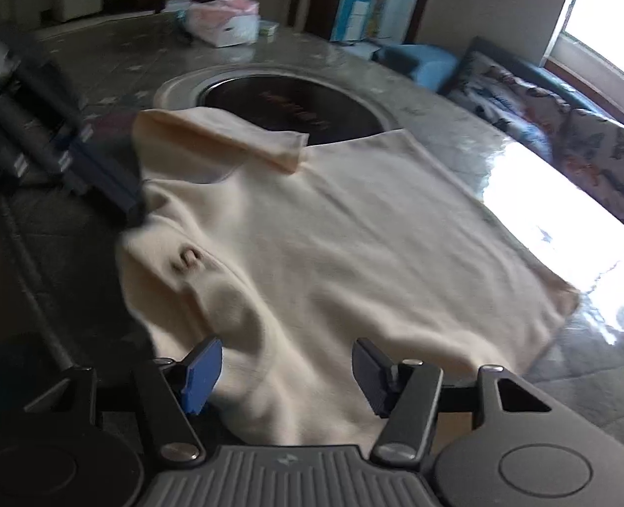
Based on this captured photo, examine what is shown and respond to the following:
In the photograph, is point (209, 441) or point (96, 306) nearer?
point (209, 441)

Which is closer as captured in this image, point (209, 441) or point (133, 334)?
point (209, 441)

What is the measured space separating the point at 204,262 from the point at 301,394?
94 mm

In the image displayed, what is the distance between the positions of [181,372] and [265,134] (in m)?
0.29

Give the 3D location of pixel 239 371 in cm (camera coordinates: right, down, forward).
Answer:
(-3.6, 5.9, 17.6)

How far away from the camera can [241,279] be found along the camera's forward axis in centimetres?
21.6

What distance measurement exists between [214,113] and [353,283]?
9.04 inches

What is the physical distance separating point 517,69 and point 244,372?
2.04 m

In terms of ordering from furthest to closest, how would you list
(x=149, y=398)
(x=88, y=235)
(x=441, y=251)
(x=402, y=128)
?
1. (x=402, y=128)
2. (x=441, y=251)
3. (x=88, y=235)
4. (x=149, y=398)

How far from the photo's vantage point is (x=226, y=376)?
171mm

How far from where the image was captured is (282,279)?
0.763 feet

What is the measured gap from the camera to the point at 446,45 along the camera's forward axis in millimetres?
1804

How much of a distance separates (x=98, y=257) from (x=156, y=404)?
0.18 metres

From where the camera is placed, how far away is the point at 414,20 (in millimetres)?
1857

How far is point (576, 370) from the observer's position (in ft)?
0.79

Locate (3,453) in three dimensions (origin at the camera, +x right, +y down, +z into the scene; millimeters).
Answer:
(-54, 36, 41)

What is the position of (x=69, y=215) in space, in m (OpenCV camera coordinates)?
(-0.179, -0.030, 0.232)

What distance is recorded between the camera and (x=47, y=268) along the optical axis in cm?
19.8

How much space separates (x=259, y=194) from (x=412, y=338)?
0.16 metres

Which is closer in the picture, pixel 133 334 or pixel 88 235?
pixel 133 334

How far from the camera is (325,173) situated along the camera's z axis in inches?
12.90

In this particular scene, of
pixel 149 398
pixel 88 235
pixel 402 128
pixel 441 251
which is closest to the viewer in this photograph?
pixel 149 398

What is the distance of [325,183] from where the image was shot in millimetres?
316
